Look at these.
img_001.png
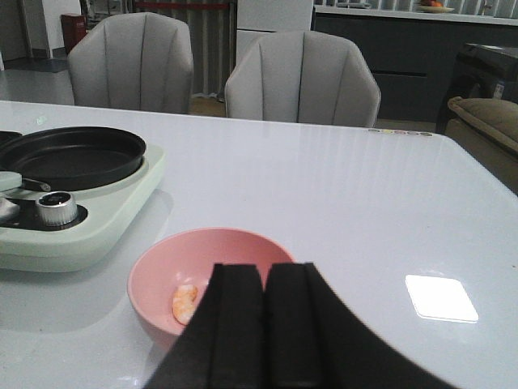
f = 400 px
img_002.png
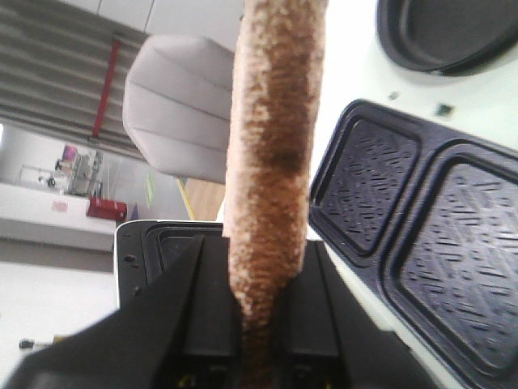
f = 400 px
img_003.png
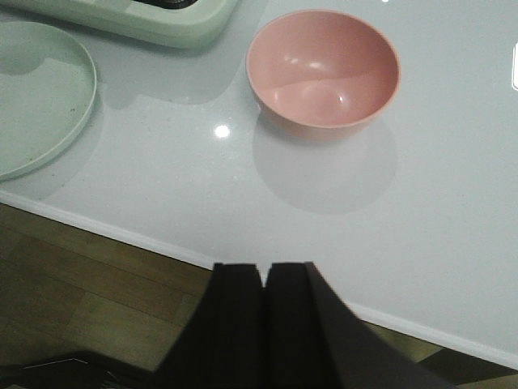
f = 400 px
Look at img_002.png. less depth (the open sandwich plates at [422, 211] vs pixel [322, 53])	Pixel [322, 53].
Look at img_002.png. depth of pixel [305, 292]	8.8 centimeters.
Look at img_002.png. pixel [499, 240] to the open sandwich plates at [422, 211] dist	6.1 centimeters.
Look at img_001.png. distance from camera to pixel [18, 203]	39.7 centimeters.
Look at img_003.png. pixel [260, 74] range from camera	36.3 centimeters.
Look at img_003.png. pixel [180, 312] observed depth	108.9 centimeters.
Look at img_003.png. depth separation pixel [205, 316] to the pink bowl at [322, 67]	30.6 centimeters.
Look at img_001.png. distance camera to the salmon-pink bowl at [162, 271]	34.7 centimeters.
